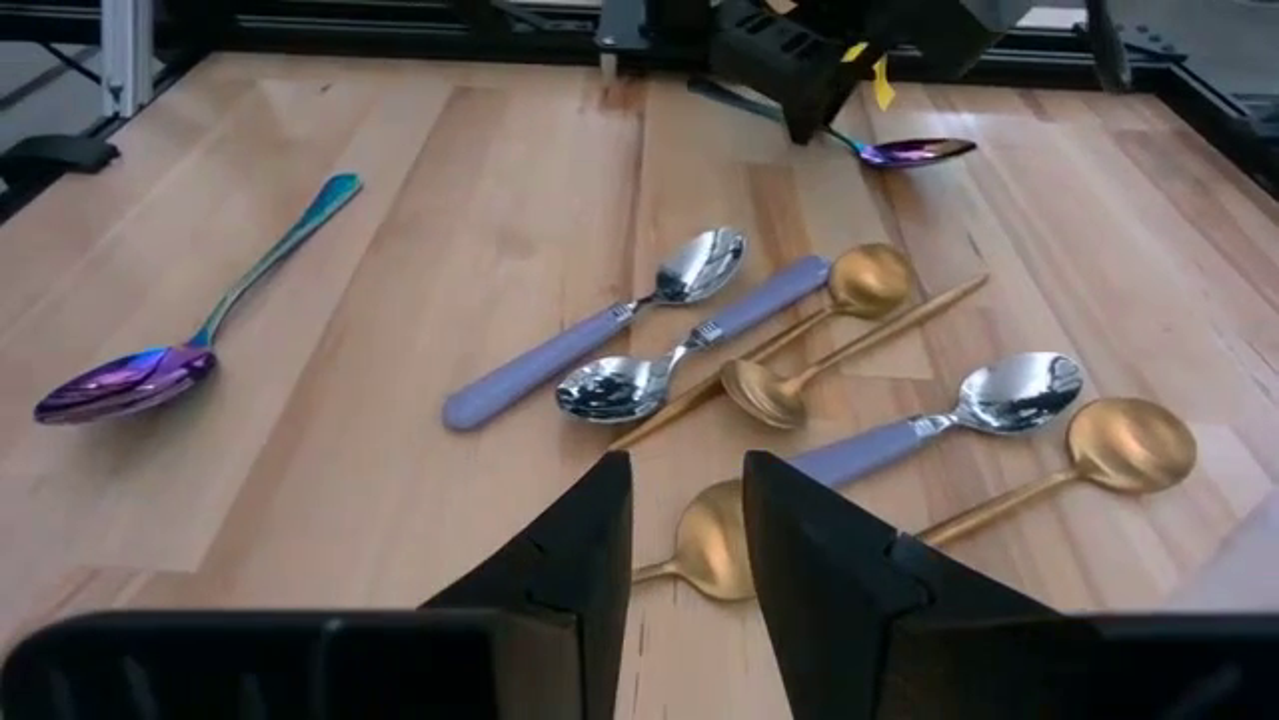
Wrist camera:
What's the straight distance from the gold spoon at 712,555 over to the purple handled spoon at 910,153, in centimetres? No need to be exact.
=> 30 cm.
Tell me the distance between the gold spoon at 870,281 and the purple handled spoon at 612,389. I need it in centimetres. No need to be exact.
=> 14 cm.
